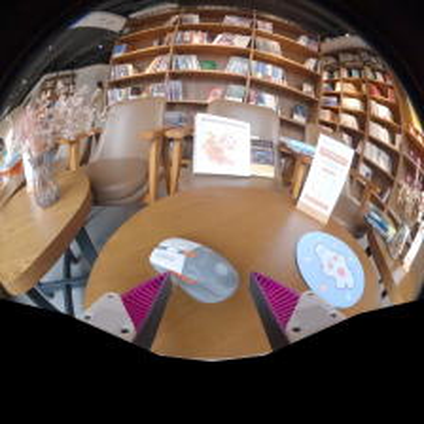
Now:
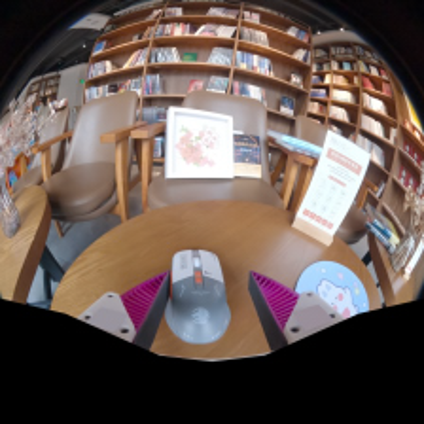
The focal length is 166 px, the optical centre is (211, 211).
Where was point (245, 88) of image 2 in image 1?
[260, 96]
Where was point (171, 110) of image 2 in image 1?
[198, 116]
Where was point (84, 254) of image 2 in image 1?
[137, 214]
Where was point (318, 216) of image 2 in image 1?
[316, 200]
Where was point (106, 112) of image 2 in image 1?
[136, 113]
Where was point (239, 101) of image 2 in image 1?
[255, 109]
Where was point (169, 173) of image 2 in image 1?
[196, 168]
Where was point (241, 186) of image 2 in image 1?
[256, 182]
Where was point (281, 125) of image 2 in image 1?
[294, 133]
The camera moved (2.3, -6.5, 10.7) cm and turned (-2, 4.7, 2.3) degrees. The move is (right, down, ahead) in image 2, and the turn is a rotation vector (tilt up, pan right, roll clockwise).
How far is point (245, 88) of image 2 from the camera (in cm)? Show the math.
In image 1: (260, 96)
Lens distortion: too large to triangulate
Estimated depth: about 125.5 cm
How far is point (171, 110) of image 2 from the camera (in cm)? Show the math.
In image 1: (198, 116)
Lens distortion: too large to triangulate
Estimated depth: about 53.5 cm
